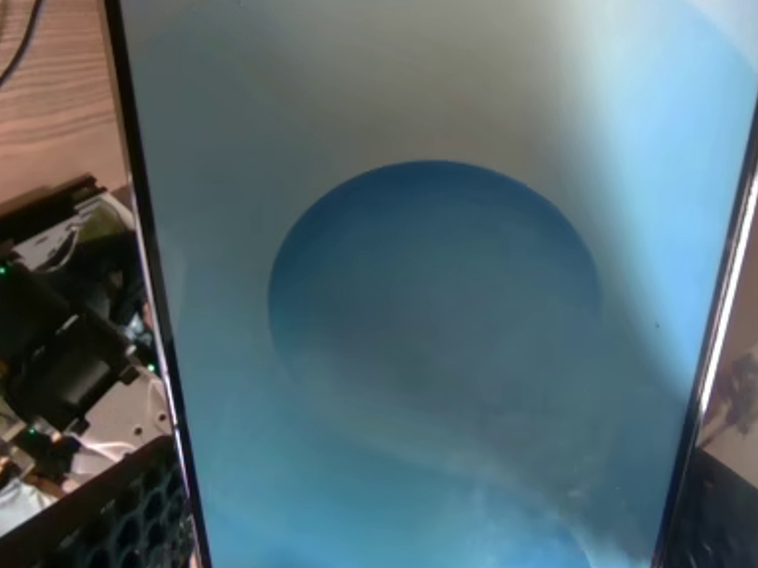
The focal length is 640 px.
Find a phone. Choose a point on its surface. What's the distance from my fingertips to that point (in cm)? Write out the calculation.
Where the fingertips would meet: at (426, 471), depth ≈ 9.5 cm
Phone: at (447, 85), depth ≈ 6.8 cm
Ahead = object depth - fingertip depth = 6.8 - 9.5 = -2.7 cm
Right of the fingertips ≈ 0.2 cm
Down from the fingertips ≈ -5.1 cm
Distance = √(ahead² + right² + down²) = √((-2.7)² + 0.2² + (-5.1)²) = 5.8 cm
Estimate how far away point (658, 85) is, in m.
0.067
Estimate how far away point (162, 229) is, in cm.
7.4
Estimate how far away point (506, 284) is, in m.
0.077
